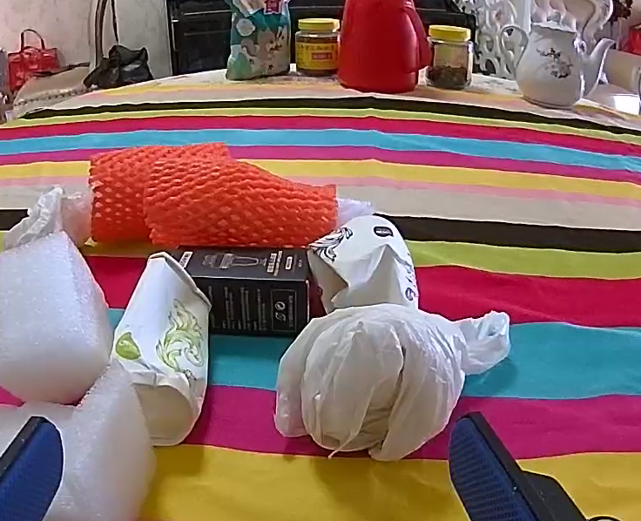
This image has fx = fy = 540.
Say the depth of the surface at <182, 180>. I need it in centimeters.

approx. 33 cm

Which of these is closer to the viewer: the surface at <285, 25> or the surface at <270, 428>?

the surface at <270, 428>

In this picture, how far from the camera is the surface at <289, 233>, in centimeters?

approx. 32 cm

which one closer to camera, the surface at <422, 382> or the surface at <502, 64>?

the surface at <422, 382>

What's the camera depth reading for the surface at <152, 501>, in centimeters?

approx. 21 cm

